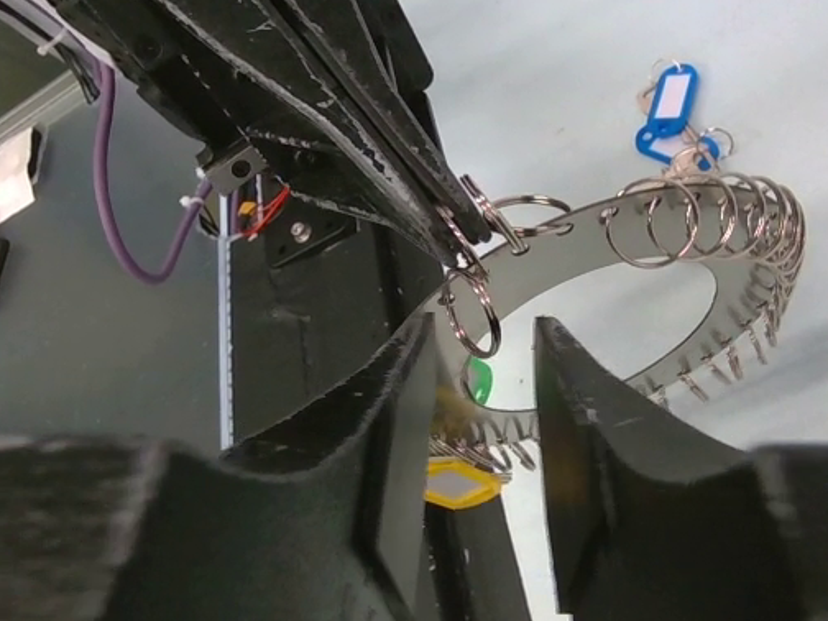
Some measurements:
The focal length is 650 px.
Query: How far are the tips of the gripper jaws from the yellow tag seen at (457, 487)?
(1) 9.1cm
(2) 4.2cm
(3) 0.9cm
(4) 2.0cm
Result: 1
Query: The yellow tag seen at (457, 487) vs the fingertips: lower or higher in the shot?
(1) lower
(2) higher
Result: 1
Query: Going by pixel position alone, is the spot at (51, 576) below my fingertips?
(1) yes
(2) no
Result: 1
